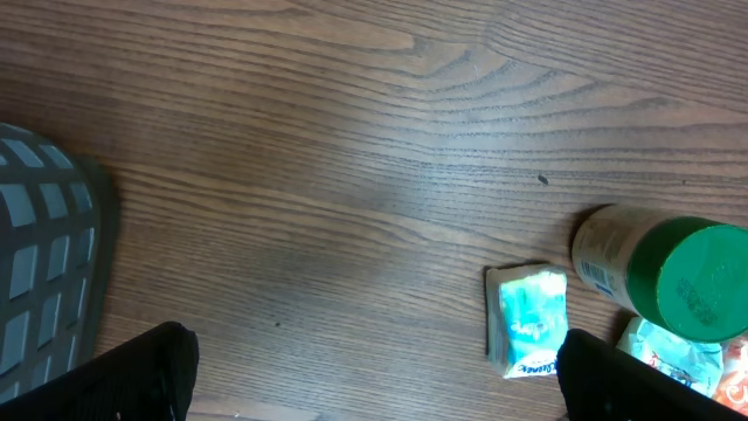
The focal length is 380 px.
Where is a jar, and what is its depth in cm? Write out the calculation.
Position in the image: (660, 259)
Endpoints: (653, 322), (672, 213)
Size in the image = √((672 - 653)² + (322 - 213)²) = 111 px
Real size ≈ 6.3 cm
Depth = focal length · real size / size in the image = 380 · 6.3 / 111 = 21.6 cm
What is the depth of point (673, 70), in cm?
26.5
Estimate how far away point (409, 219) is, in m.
0.27
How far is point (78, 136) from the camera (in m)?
0.26
